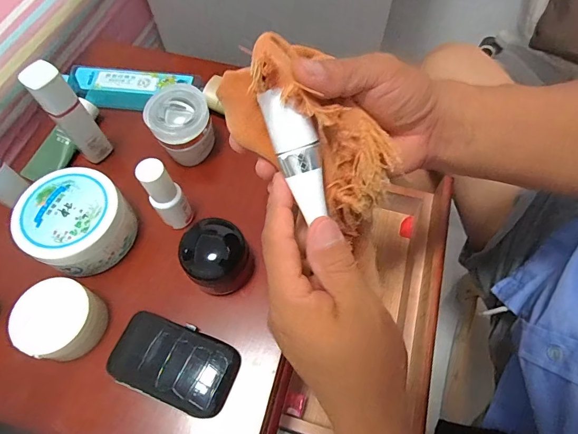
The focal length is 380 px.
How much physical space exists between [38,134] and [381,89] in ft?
1.46

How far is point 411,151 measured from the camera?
0.28 metres

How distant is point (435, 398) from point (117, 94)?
0.78 m

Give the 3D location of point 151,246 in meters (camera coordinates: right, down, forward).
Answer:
(-0.145, 0.031, 0.404)

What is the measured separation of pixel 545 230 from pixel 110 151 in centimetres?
54.3

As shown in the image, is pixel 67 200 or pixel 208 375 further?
pixel 67 200

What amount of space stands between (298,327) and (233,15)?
26.67 inches

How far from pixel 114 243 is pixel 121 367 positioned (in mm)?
114

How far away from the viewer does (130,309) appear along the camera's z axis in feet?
1.21

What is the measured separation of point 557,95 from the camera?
0.936 ft

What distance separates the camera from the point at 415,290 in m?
0.49

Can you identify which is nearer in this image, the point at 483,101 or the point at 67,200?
the point at 483,101

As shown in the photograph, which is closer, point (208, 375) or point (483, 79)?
point (208, 375)

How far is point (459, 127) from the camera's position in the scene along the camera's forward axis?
0.27 m

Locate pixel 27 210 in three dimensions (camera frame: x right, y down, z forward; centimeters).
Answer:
(-24.1, -0.6, 35.4)

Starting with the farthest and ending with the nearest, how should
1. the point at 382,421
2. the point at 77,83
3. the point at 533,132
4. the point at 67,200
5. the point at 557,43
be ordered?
the point at 557,43
the point at 77,83
the point at 67,200
the point at 533,132
the point at 382,421

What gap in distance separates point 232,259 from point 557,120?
0.28 meters

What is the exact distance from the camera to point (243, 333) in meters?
0.36

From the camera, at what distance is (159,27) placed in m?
0.73

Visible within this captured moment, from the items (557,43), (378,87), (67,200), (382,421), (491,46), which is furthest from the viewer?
(491,46)

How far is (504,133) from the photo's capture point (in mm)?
277

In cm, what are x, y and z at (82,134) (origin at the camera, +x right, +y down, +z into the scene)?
(-22.3, -8.8, 41.4)

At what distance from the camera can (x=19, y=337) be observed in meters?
0.32
